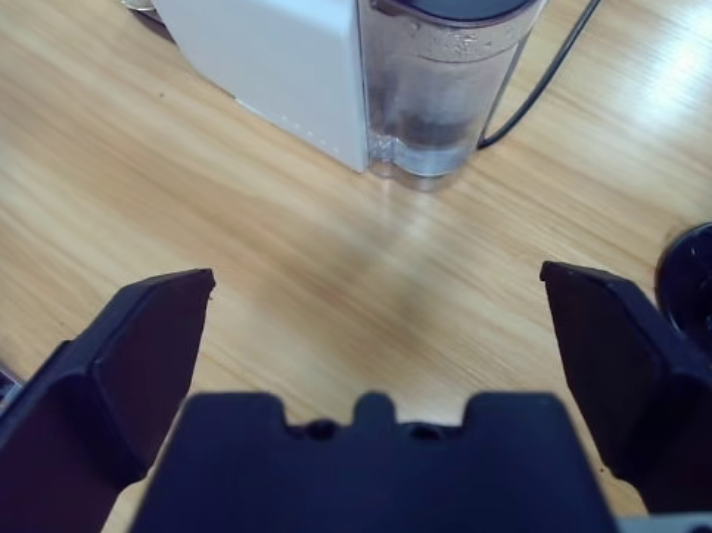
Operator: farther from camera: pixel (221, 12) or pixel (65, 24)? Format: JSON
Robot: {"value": "pixel (65, 24)"}
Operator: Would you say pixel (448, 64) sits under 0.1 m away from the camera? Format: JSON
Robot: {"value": false}
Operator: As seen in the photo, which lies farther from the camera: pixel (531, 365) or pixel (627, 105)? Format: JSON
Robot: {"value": "pixel (627, 105)"}
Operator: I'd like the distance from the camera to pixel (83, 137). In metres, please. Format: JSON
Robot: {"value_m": 0.376}
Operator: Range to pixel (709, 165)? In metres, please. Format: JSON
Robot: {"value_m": 0.335}
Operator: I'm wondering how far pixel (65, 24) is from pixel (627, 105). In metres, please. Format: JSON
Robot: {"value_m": 0.488}
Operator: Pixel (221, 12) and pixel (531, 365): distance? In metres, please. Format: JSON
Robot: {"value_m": 0.301}
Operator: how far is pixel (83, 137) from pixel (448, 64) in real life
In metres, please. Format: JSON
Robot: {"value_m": 0.317}
